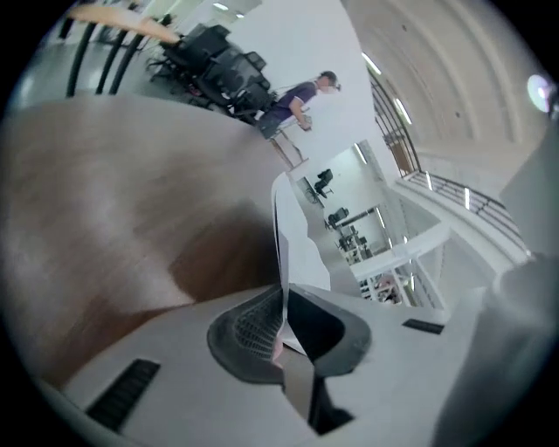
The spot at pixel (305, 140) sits 2180 mm from the camera.
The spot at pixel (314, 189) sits 5159 mm from the camera.
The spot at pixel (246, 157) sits 341 mm from the camera.
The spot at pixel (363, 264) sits 2096 mm from the camera.
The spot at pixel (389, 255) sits 1858 mm from the camera.
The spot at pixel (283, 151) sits 2267 mm from the camera.
